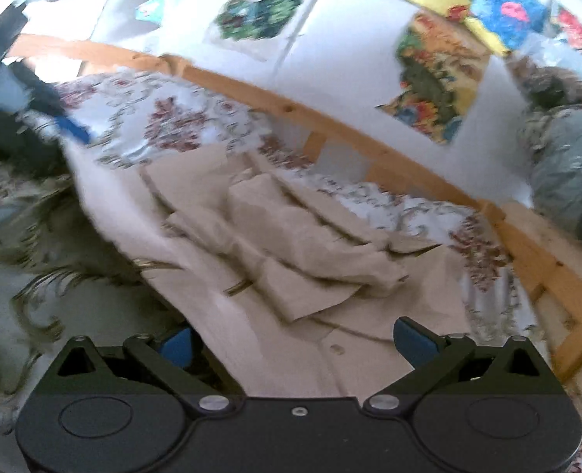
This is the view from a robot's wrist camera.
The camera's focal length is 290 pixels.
Question: Let me know how far beyond the beige garment @ (297, 238) the wooden bed rail @ (335, 129) sits along the viewing direction. (in m)
Answer: 0.361 metres

Question: Point (378, 137) vs the bedspread @ (172, 121): is the first one nearer the camera? Answer yes or no.
Answer: no

Question: please estimate depth for point (510, 293)
(in m)
Answer: 0.443 metres

